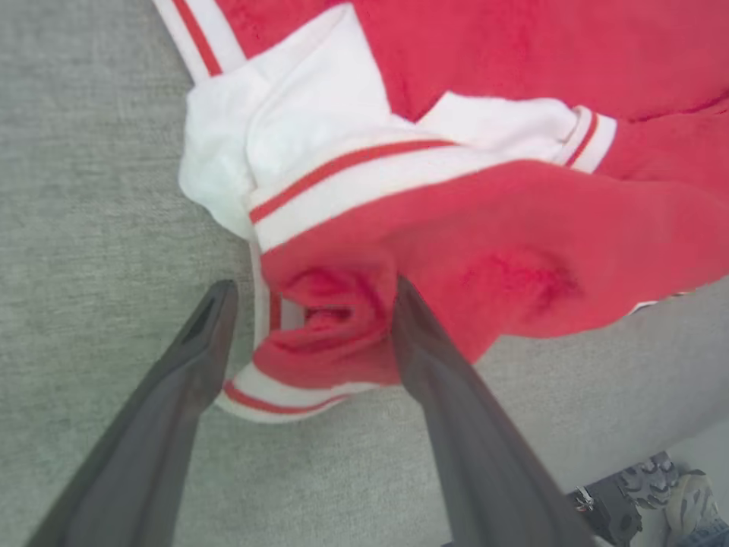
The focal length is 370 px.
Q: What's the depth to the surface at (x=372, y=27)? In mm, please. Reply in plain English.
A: Measured from the camera, the surface at (x=372, y=27) is 112 millimeters away.
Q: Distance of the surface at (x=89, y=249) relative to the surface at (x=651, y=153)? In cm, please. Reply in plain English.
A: From the surface at (x=651, y=153) to the surface at (x=89, y=249) it is 21.1 centimeters.
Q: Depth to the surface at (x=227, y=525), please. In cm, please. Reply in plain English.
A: The surface at (x=227, y=525) sits 12.3 centimeters from the camera.
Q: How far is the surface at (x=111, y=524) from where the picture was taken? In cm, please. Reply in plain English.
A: In this image, the depth of the surface at (x=111, y=524) is roughly 4.9 centimeters.
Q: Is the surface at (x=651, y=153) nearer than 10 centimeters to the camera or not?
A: Nope.
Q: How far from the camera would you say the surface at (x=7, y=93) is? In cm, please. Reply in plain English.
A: In this image, the depth of the surface at (x=7, y=93) is roughly 8.5 centimeters.
